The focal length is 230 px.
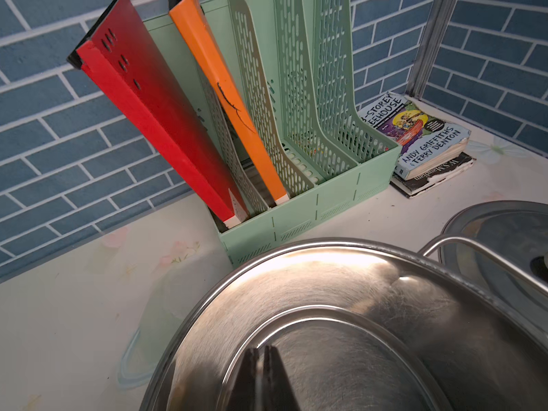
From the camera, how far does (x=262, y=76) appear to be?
0.376 m

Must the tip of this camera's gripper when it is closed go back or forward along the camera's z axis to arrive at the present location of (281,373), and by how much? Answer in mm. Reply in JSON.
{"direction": "back", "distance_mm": 18}

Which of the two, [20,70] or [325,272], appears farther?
[20,70]

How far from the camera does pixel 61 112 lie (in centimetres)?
35.2

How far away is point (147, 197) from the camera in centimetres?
50.0

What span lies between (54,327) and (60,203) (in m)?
0.211

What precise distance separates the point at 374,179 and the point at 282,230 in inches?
7.19

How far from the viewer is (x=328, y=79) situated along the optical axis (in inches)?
18.99

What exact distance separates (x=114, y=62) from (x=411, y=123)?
502mm

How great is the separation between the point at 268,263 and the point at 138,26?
1.118ft

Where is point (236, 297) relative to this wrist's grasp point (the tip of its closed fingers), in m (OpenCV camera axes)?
(-0.028, 0.019, 0.103)

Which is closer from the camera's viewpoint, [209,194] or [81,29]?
[209,194]

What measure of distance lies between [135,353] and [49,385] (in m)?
0.126

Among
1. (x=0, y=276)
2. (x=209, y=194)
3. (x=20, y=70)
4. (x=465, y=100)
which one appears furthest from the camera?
(x=465, y=100)

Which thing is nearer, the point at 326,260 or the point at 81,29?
the point at 326,260

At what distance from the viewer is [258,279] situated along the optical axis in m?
0.200

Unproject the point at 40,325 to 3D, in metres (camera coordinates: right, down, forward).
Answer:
(-0.390, 0.187, 0.350)

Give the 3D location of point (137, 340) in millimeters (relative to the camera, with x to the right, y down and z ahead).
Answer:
(-204, 189, 321)

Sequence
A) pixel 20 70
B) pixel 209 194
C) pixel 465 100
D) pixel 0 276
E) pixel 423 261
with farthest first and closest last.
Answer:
pixel 465 100
pixel 0 276
pixel 20 70
pixel 209 194
pixel 423 261

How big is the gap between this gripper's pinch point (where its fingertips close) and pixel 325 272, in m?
0.135

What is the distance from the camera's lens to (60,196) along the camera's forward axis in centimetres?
41.5

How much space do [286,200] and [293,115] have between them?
0.233 meters

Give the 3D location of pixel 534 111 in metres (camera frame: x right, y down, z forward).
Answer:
(0.522, -0.175, 0.506)

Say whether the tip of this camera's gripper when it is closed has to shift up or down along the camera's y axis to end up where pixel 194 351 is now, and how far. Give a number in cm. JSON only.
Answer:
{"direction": "down", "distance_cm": 5.3}

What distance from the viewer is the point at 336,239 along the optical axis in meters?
0.196

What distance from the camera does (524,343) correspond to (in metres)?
0.147

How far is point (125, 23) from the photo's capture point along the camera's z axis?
10.14 inches
